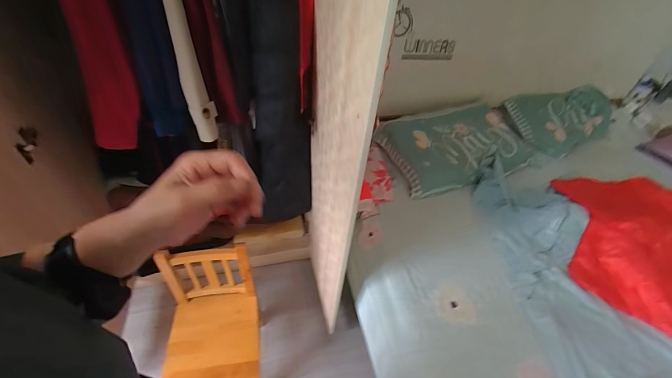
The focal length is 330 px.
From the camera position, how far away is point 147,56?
80.5cm

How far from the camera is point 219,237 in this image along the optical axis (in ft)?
4.541

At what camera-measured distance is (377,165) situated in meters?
1.371

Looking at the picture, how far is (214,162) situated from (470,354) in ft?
3.006

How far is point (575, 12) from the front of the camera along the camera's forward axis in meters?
1.440

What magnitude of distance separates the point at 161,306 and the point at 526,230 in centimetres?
145.2

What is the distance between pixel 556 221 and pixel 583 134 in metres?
0.551

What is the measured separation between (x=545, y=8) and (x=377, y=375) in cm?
157.6

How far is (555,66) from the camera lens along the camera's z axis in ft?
5.437

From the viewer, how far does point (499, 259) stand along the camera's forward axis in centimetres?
111.6

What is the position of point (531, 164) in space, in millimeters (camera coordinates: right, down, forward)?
(855, -106, 1427)

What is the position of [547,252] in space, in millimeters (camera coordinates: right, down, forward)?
(735, 220, 1132)

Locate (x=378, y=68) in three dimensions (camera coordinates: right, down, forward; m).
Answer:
(0.060, -0.172, 0.465)

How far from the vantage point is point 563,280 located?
1.072 meters

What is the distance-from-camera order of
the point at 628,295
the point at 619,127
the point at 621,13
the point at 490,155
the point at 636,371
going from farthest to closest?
the point at 619,127 → the point at 621,13 → the point at 490,155 → the point at 628,295 → the point at 636,371

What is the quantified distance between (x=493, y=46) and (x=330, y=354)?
1487 mm

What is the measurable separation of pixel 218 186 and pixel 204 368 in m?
0.899

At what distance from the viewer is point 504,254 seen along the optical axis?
113.1 centimetres

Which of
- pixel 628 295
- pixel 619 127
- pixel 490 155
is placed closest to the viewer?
pixel 628 295

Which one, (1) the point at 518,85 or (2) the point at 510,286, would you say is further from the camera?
(1) the point at 518,85

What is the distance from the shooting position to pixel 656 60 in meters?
1.645

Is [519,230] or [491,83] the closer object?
[519,230]

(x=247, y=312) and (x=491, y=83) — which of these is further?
(x=491, y=83)
